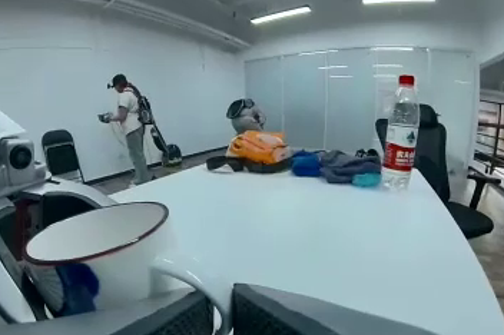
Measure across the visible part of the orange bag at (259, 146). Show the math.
True span ≈ 16.2 cm
Endpoints: (230, 143), (290, 150)
Apparent span = √((290 − 230)² + (150 − 143)²) = 60 px
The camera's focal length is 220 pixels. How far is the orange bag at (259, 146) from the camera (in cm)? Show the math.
Distance = focal length × true span / apparent span = 220 × 16.2 / 60 = 59.4 cm
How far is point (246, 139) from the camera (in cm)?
58.1
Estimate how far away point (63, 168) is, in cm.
274.3
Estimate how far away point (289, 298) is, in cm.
8.8
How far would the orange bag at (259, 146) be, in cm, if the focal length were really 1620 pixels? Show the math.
Distance = focal length × true span / apparent span = 1620 × 16.2 / 60 = 437.4 cm
